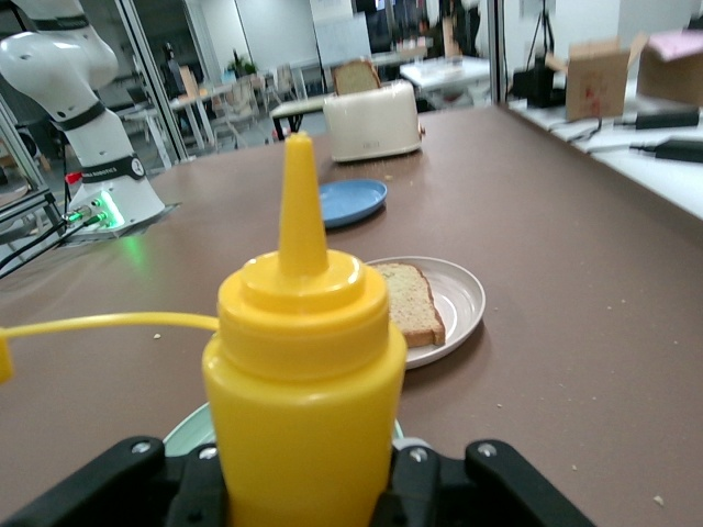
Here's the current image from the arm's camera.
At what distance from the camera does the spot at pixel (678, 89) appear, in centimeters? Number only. 101.7
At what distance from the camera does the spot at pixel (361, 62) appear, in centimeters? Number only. 101.3
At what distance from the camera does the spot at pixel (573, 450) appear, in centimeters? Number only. 29.4
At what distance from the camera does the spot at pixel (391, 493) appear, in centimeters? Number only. 9.3
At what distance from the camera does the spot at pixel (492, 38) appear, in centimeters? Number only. 137.2
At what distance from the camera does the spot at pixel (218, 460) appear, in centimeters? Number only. 11.3
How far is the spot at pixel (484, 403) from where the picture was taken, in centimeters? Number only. 34.5
